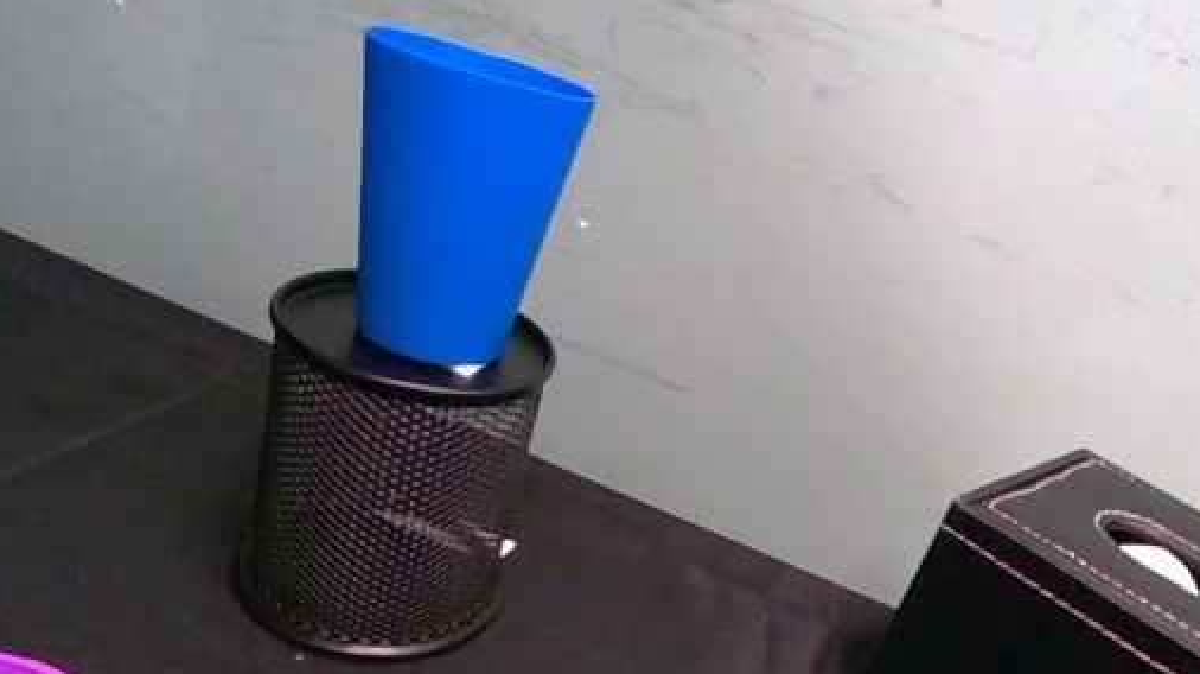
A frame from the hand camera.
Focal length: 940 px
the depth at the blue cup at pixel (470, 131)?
It's about 23.1 centimetres away.
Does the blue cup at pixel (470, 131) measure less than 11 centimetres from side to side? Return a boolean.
true
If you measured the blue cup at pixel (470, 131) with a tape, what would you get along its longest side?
Roughly 9.3 centimetres at its longest.
